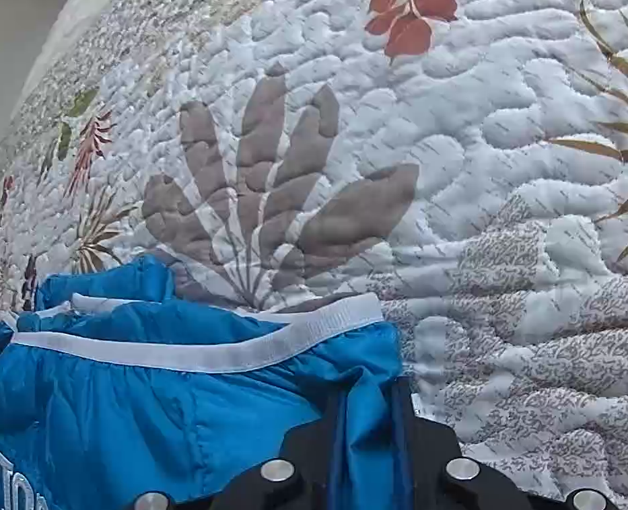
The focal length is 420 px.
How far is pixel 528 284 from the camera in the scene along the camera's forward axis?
108mm

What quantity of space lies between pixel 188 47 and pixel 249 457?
0.840 ft

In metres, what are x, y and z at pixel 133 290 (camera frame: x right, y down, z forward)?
(-0.091, 0.017, 0.194)

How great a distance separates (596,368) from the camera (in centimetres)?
9.0

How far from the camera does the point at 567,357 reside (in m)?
0.096

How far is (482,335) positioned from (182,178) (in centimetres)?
16.7

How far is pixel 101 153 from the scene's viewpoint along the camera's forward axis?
0.285 metres

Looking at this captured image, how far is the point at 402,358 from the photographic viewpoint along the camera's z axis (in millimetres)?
123

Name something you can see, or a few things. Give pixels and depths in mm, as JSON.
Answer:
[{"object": "jacket", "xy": [155, 419], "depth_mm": 138}]

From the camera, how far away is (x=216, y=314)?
14.9cm

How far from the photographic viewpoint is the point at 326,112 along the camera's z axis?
16.8cm

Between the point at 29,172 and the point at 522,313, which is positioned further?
the point at 29,172

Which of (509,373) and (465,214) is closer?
(509,373)

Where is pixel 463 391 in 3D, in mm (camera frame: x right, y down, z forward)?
(43, 40, 111)

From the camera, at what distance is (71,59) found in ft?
1.496

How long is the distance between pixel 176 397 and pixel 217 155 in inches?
4.61

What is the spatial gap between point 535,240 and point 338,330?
0.066 m

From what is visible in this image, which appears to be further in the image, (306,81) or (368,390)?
(306,81)
